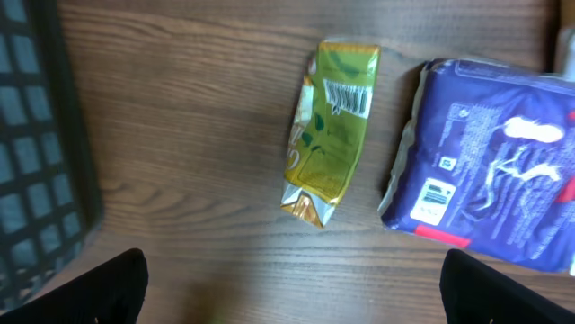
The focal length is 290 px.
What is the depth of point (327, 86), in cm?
19.8
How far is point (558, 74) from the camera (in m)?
0.206
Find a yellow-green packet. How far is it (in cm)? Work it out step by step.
Pixel: (330, 120)
Opposite edges: (310, 221), (346, 43)
Size in the image = √((346 - 310)² + (221 - 43)²) = 182 px
Physical size ≈ 12.4 cm
Distance from the camera = focal length · physical size / size in the image = 290 · 12.4 / 182 = 19.8 cm
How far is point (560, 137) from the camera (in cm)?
16.7
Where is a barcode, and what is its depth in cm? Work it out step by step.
Pixel: (348, 97)
Opposite edges: (344, 110), (348, 85)
Size in the image = √((348 - 344)² + (110 - 85)²) = 25 px
Physical size ≈ 1.7 cm
Distance from the camera = focal length · physical size / size in the image = 290 · 1.7 / 25 = 19.7 cm
